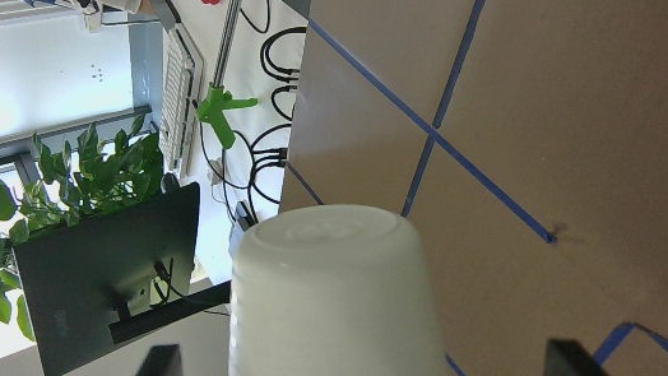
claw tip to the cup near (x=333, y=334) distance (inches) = 0.6
